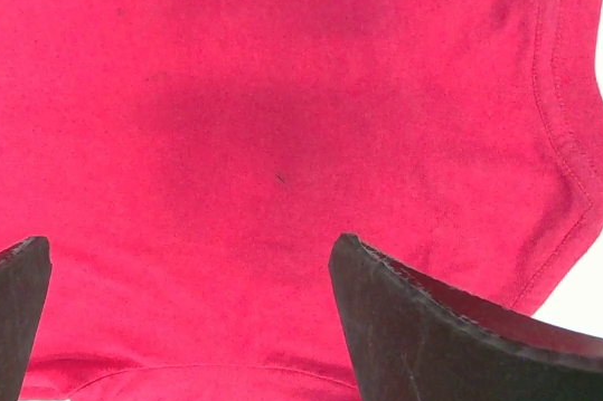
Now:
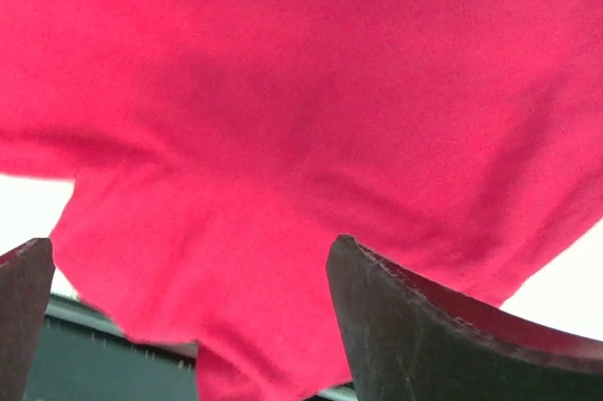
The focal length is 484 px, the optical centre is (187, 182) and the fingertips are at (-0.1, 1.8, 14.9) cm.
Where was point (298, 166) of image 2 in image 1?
[250, 349]
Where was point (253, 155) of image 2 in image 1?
[212, 347]
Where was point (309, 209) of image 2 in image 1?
[271, 384]
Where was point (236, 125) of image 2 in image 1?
[192, 326]
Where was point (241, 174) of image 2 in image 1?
[207, 364]
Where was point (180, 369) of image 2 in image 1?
out of view
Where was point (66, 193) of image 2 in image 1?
out of view
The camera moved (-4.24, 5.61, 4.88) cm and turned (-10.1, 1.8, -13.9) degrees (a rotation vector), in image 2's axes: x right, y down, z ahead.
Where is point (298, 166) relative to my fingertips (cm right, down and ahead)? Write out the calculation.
Same point in image 1: (250, 349)
Lens distortion: small
With the camera's turn undone = (250, 349) rotated by (10.1, -1.8, 13.9) degrees = (202, 266)
Disparity in y = 266 - 166 = 100 px
Pixels from centre = 266 - 182 = 84 px
Depth = (focal length * move down - pixels from centre * move ahead) / disparity = (484 * 5.61 - 84 * 4.88) / 100 = (2715.24 - 409.92) / 100 = 2305.32 / 100 = 23.1 cm
Right of the camera = (x - centre x) * depth / focal length = (298 - 187) * 23.1 / 484 = 5.3 cm
Down from the camera = (y - centre y) * depth / focal length = (166 - 182) * 23.1 / 484 = -0.8 cm
From the fingertips = (right, down, depth) - fingertips = (5.3, -0.8, 23.1) - (-0.1, 1.8, 14.9) = (5.4, -2.6, 8.2) cm
Between the fingers? no
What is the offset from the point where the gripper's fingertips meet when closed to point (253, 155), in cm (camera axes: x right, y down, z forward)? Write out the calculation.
Same point in image 1: (212, 347)
Lens distortion: small
With the camera's turn undone = (212, 347) rotated by (10.1, -1.8, 13.9) degrees = (168, 256)
Disparity in y = 256 - 155 = 101 px
Pixels from centre = 256 - 182 = 74 px
Depth = (focal length * move down - pixels from centre * move ahead) / disparity = (484 * 5.61 - 74 * 4.88) / 101 = (2715.24 - 361.12) / 101 = 2354.12 / 101 = 23.3 cm
Right of the camera = (x - centre x) * depth / focal length = (253 - 187) * 23.3 / 484 = 3.2 cm
Down from the camera = (y - centre y) * depth / focal length = (155 - 182) * 23.3 / 484 = -1.3 cm
From the fingertips = (right, down, depth) - fingertips = (3.2, -1.3, 23.3) - (-0.1, 1.8, 14.9) = (3.3, -3.1, 8.4) cm
Between the fingers? no
